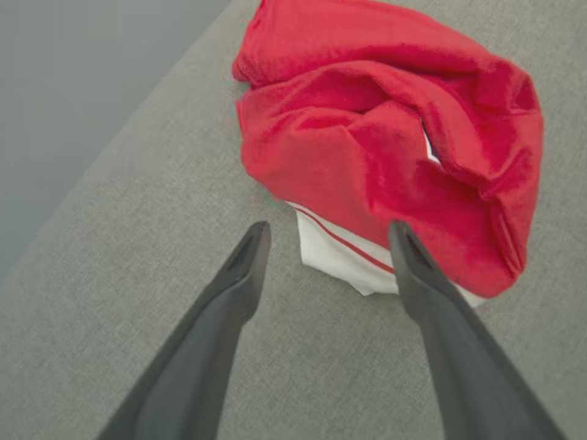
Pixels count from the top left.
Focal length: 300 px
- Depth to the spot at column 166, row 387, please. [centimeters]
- The spot at column 166, row 387 sits about 5.7 centimeters away.
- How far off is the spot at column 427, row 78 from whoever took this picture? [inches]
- Roughly 6.2 inches.
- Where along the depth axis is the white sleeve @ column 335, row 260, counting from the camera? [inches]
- Roughly 7.4 inches from the viewpoint.
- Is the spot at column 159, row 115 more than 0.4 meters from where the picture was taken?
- Nope.
